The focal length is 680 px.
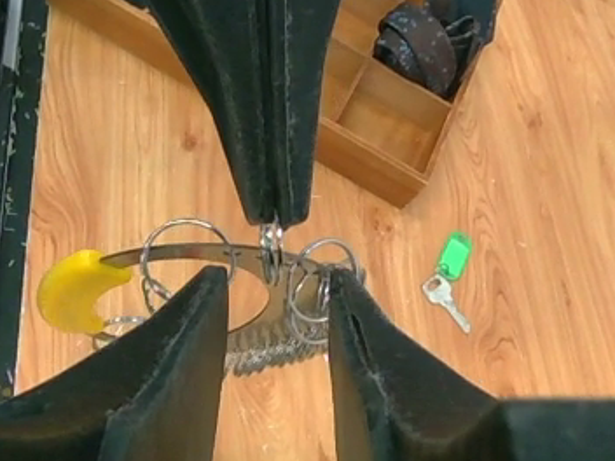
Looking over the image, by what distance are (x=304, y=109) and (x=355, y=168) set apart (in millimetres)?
434

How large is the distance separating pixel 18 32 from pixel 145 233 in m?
0.202

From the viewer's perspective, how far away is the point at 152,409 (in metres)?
0.075

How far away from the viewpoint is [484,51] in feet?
2.294

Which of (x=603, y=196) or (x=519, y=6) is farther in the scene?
(x=519, y=6)

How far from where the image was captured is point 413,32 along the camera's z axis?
0.553m

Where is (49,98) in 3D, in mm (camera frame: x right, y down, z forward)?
(-199, -102, 519)

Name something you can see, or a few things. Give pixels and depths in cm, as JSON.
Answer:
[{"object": "wooden compartment tray", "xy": [367, 156], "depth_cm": 54.6}, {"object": "green-headed key", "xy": [451, 262], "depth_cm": 57.0}]

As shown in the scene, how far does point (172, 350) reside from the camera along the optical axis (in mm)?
97

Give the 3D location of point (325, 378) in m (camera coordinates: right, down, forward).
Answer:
(0.013, 0.106, 0.497)

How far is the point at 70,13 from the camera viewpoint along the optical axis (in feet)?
1.806

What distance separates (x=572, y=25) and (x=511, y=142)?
21.3 centimetres

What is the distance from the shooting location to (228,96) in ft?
0.419

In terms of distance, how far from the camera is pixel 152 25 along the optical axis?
518mm

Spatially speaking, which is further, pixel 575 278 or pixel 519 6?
pixel 519 6

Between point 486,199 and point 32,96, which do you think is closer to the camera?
point 32,96

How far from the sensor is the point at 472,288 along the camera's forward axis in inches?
22.44

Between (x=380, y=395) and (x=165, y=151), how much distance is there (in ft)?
1.555
